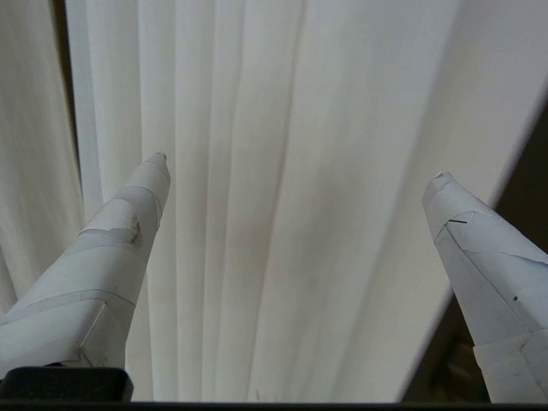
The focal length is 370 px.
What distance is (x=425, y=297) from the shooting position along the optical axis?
45.1 centimetres

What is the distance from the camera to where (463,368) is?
48.8cm

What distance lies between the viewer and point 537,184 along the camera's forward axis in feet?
1.185

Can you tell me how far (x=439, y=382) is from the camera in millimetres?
496

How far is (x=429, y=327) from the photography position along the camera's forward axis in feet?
1.500

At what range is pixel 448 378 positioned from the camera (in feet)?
1.620
